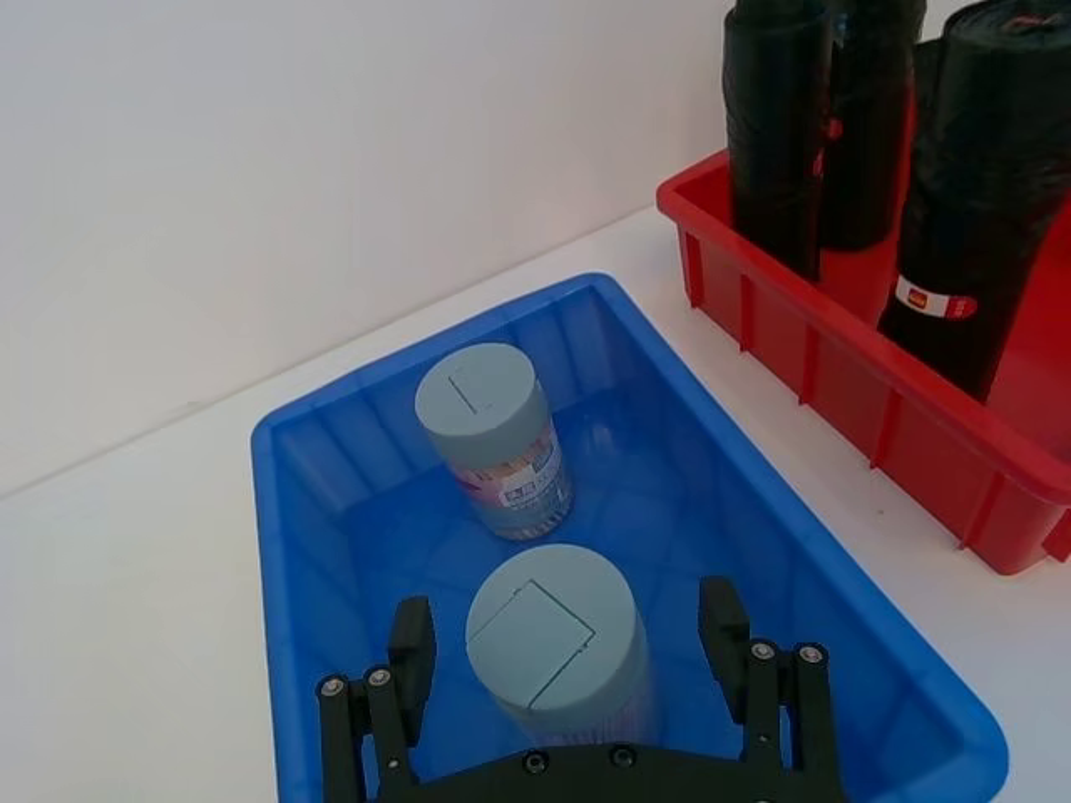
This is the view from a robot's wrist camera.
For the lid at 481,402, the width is 4.3 centimetres.
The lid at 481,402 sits 23.9 centimetres from the camera.
